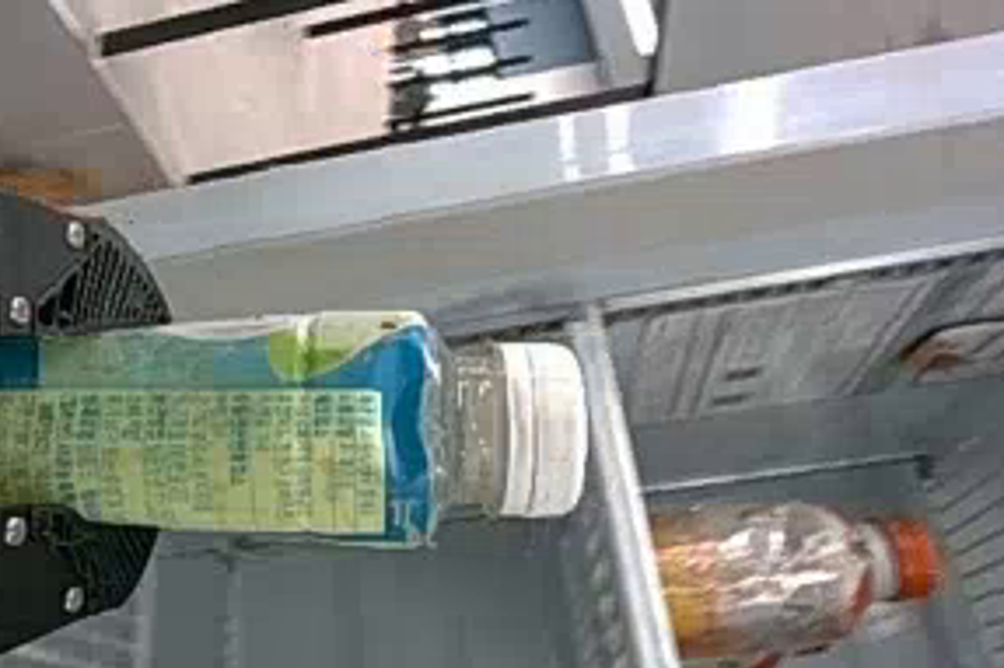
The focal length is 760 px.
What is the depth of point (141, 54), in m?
1.195
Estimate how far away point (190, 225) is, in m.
0.326
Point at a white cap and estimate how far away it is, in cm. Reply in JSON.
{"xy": [540, 372], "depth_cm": 14.1}
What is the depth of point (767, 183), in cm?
30.2
